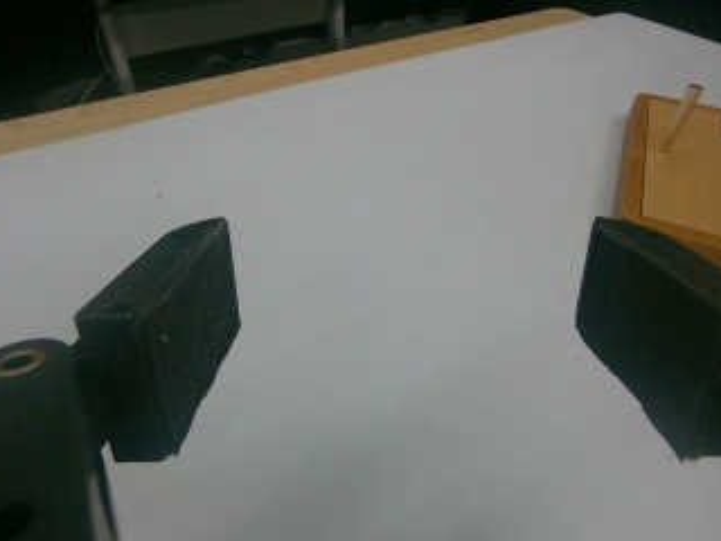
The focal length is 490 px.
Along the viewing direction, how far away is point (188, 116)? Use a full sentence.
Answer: In this image, the depth of point (188, 116) is roughly 36.0 centimeters.
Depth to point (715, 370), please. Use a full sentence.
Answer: Measured from the camera, point (715, 370) is 7.1 centimeters away.
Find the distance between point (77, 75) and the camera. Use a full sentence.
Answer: The distance between the camera and point (77, 75) comes out to 156.4 centimeters.
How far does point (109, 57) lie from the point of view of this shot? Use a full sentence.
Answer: As far as I can tell, point (109, 57) is 145.5 centimeters from the camera.
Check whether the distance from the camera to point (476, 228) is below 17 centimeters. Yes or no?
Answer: No
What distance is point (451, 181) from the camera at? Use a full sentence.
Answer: Point (451, 181) is at a depth of 30.4 centimeters.
